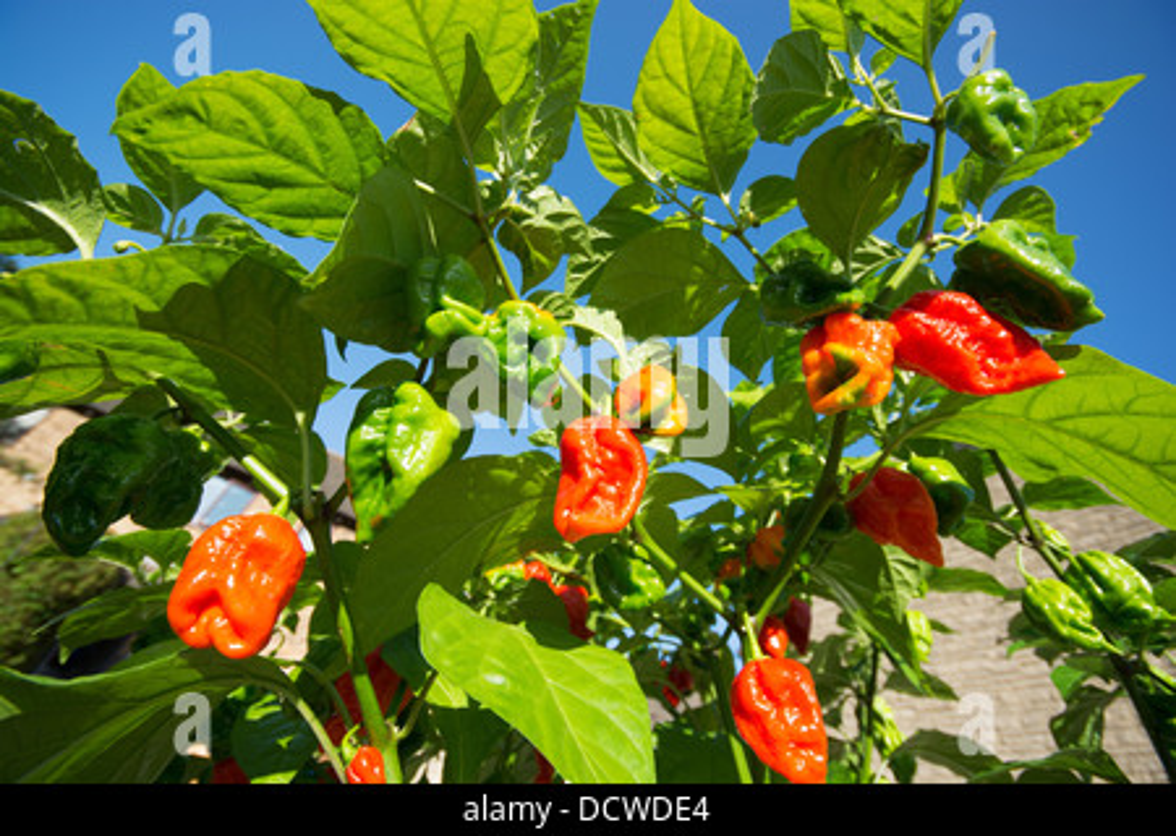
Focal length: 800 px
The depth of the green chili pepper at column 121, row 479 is 23 centimeters.
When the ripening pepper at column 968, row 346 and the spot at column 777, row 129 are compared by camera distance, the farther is the spot at column 777, row 129.
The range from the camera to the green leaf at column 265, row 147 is 24 centimeters.
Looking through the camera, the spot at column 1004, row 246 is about 25 centimeters away.
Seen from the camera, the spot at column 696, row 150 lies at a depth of 33 centimeters.
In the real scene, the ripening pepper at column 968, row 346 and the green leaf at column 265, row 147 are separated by 22 centimeters, point to point.
